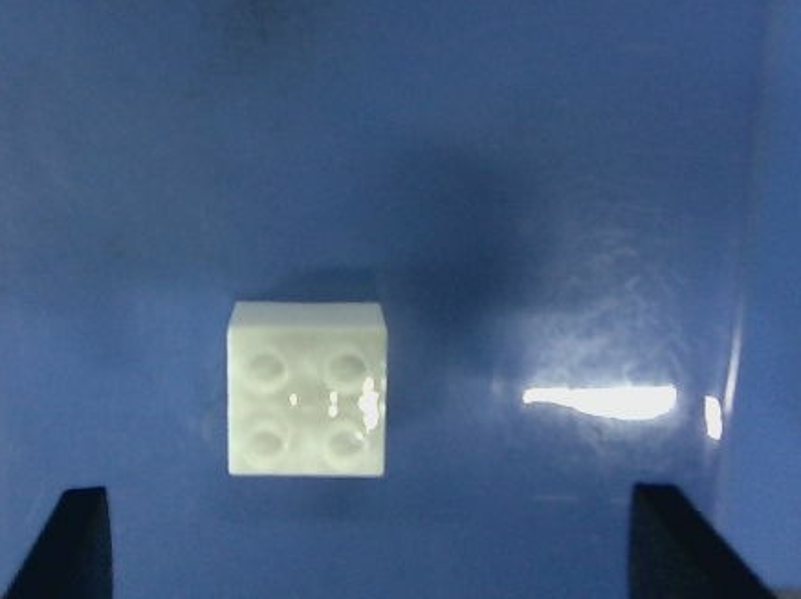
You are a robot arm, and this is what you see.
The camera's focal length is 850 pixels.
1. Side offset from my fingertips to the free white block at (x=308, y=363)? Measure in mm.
For the free white block at (x=308, y=363): 12mm to the left.
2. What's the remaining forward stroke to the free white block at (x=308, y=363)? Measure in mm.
Still 18mm.
